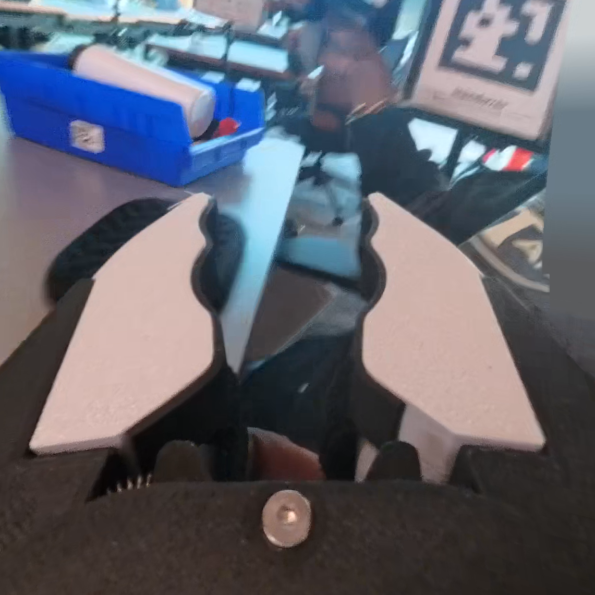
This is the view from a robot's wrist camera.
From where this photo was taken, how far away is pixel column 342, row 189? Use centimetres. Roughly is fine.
260 cm

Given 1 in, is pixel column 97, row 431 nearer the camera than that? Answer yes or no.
No

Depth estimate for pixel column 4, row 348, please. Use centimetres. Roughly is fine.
25 cm

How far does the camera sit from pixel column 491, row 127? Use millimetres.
610 mm

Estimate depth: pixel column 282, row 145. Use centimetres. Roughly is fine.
75 cm

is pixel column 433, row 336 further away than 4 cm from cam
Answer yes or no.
Yes

